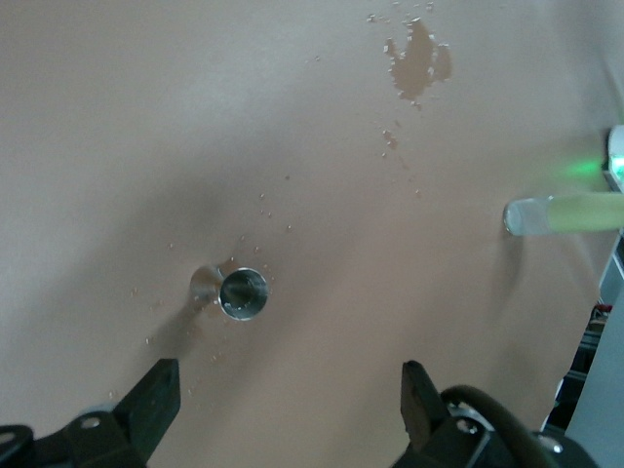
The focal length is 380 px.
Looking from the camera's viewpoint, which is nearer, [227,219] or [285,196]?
[227,219]

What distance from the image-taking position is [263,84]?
490 mm

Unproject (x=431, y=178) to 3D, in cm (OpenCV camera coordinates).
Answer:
(20.1, -10.3, 65.2)

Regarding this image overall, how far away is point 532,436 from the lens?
98 millimetres

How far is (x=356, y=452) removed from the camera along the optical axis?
0.554 meters

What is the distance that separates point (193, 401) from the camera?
435mm

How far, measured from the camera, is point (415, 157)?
635 millimetres

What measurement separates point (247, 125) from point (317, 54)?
160 mm

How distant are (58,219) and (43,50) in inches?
6.55

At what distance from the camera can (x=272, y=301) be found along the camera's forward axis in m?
0.490

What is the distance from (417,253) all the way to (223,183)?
0.342 meters

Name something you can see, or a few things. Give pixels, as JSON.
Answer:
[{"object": "jigger", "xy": [239, 292]}]

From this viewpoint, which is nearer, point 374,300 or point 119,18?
point 119,18

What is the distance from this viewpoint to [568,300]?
2.909ft

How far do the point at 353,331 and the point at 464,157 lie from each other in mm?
392

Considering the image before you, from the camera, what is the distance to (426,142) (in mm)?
648

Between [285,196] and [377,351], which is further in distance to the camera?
[377,351]

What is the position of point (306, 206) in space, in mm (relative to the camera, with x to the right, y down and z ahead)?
(-11, -44, 520)
